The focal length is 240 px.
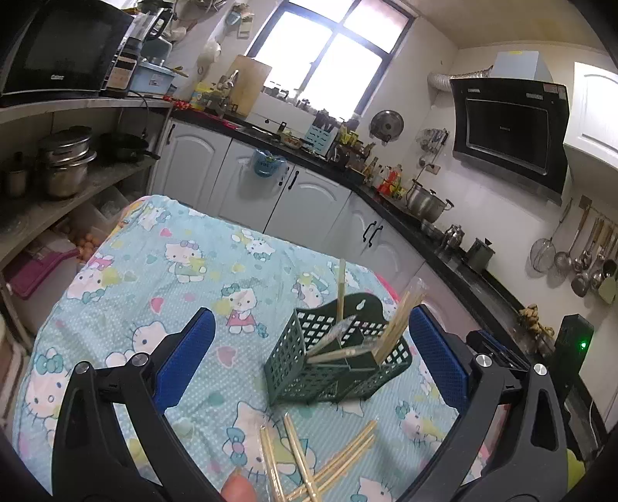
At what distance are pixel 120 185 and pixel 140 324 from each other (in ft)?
4.018

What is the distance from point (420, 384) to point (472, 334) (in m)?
0.286

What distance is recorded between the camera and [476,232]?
3.743 feet

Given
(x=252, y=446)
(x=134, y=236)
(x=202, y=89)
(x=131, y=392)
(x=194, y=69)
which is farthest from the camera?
(x=202, y=89)

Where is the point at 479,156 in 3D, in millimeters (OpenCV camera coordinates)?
(1050, -552, 1113)

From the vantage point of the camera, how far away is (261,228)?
60.64 inches

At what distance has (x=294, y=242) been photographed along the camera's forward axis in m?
1.632

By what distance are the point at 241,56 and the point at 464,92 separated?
1.596 metres

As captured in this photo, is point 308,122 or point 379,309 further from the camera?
point 308,122

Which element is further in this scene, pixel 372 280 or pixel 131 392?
pixel 372 280

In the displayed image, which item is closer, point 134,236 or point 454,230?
point 134,236

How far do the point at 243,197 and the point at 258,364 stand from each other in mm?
1240

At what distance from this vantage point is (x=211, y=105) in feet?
4.664

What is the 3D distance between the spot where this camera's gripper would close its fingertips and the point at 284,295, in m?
0.352

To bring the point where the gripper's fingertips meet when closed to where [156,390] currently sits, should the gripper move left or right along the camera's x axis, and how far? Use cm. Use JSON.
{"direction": "left", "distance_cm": 4.9}

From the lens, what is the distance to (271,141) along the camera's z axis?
4.656 feet

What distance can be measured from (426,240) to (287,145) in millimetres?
1162

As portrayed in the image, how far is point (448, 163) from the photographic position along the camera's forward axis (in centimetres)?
147.1

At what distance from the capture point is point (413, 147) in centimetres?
185.3

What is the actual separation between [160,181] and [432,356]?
1.569m

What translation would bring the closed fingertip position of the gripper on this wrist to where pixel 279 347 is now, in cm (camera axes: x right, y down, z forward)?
(-3.7, 9.4, 15.4)

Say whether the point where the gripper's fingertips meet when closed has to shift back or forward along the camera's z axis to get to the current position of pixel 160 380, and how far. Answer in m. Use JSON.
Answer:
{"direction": "back", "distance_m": 0.074}

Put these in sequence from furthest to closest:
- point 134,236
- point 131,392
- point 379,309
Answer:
1. point 134,236
2. point 379,309
3. point 131,392

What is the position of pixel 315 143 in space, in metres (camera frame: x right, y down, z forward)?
(0.055, -0.825, 1.797)

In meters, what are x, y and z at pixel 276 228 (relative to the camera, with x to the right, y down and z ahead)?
(-0.209, -0.118, 1.556)

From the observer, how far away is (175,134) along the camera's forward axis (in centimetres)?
111.4

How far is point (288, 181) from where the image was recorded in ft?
4.585
